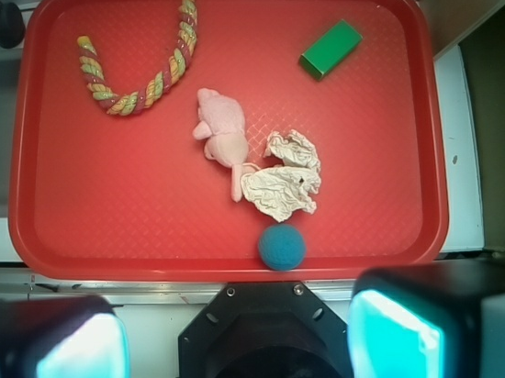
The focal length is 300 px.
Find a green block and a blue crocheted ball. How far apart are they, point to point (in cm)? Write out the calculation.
Green block: at (330, 48), depth ≈ 29.8 cm
Blue crocheted ball: at (281, 247), depth ≈ 26.0 cm
Gap across the image ≈ 19.9 cm
Depth gap = 29.8 - 26.0 = 3.8 cm
Distance = sqrt(gap across the image^2 + depth gap^2) = sqrt(19.9^2 + 3.8^2) = 20.3 cm
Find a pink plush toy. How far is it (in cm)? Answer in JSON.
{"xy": [223, 132], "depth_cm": 27.3}
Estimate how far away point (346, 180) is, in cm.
29.6
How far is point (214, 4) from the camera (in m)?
0.312
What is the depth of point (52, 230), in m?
0.285
